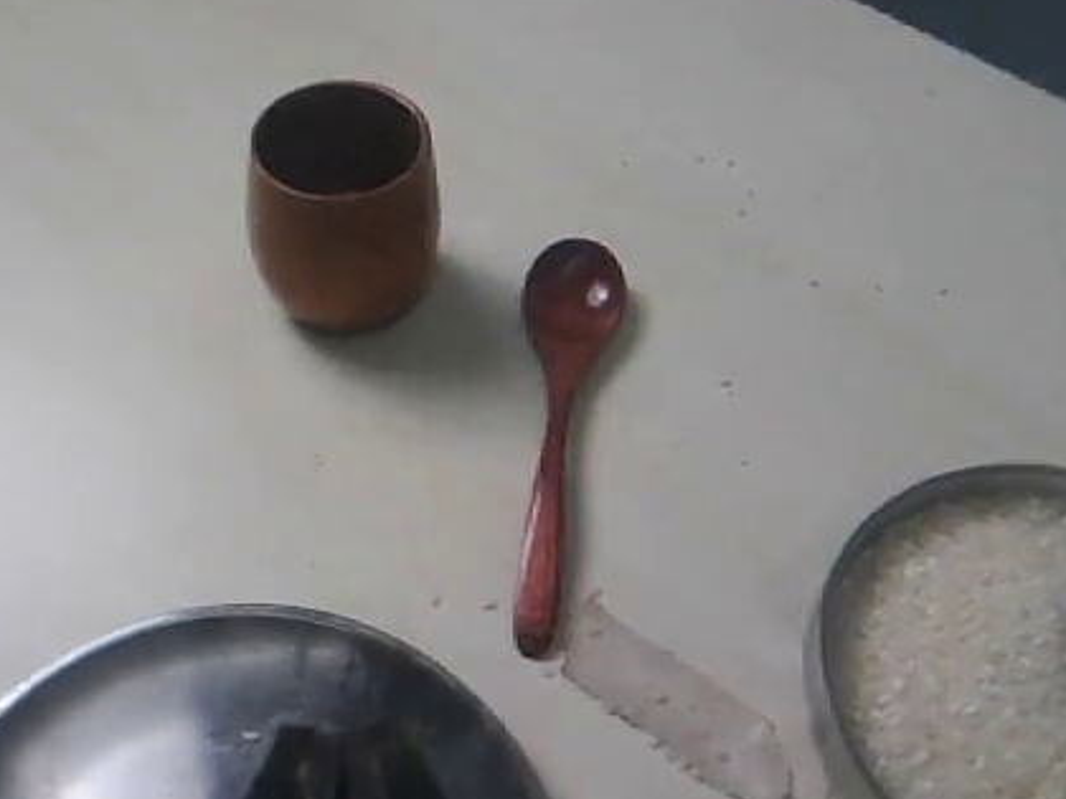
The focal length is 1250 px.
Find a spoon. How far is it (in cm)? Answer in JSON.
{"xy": [572, 285], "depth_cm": 50.3}
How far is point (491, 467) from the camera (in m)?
0.468
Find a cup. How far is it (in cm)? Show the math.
Location: (341, 166)
Opposite edges: (343, 82), (343, 331)
Apparent size = 331 - 82 = 249 px
True size ≈ 9.7 cm
Depth = focal length * true size / apparent size = 1250 * 9.7 / 249 = 48.7 cm
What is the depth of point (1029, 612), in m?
0.359
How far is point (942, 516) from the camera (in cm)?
38.0
